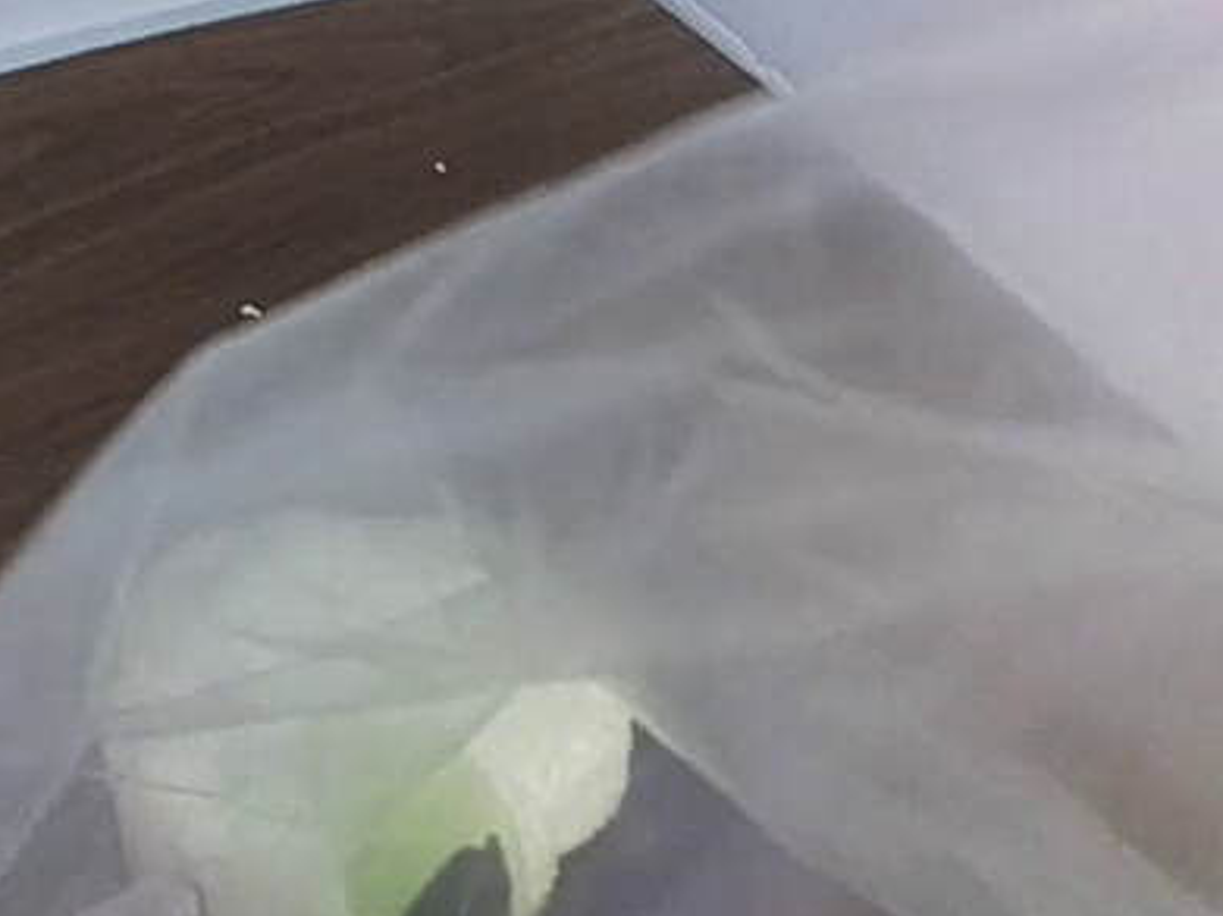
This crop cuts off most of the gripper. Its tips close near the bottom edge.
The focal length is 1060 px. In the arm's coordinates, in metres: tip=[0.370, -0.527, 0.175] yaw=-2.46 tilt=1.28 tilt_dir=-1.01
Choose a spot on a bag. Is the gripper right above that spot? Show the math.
Bag: at (939, 534)
Going straight down, the gripper lands: below the image
Gap right in the image ≈ 0.153 m
Gap up in the image ≈ 0.202 m
Image right, in the arm's axes = (cos(yaw), sin(yaw)) = (cos(-2.46), sin(-2.46)) = (-0.777, -0.630)
Image up, in the arm's axes = (-sin(yaw), cos(yaw)) = (0.630, -0.777)
Move = gap right · image right + gap up · image up = 0.153 · (-0.777, -0.630) + 0.202 · (0.630, -0.777) = (0.008, -0.253) m
New position = tip + move = (0.370, -0.527) + (0.008, -0.253) = (0.378, -0.780) m
Distance to move = √(0.008² + (-0.253)²) = 0.253 m
Lined up (within 0.02 m)? 0.253 ≥ 0.02, so no
